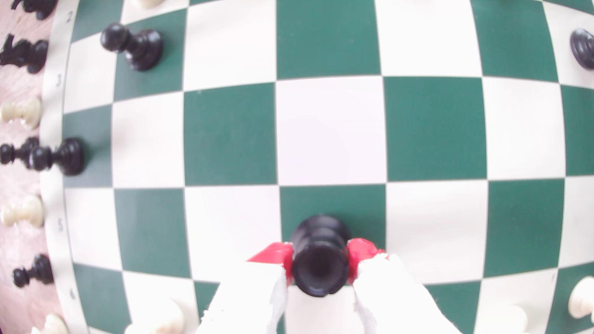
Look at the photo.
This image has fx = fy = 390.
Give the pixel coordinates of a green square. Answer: (x=367, y=211)
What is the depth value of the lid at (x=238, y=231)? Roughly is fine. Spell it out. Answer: not in the image
